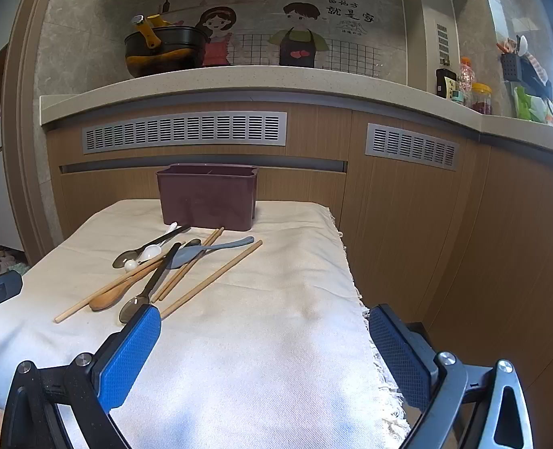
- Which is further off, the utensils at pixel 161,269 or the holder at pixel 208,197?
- the holder
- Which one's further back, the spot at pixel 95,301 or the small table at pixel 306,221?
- the small table at pixel 306,221
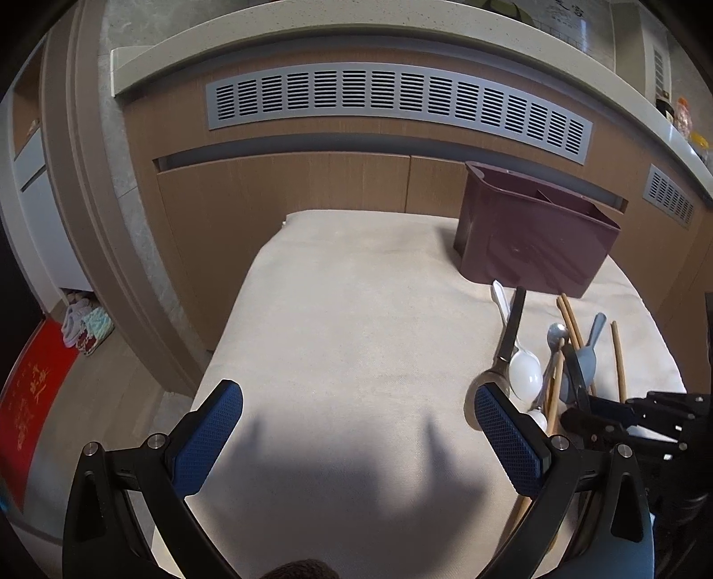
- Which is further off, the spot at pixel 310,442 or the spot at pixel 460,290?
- the spot at pixel 460,290
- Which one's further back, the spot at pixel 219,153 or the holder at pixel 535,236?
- the spot at pixel 219,153
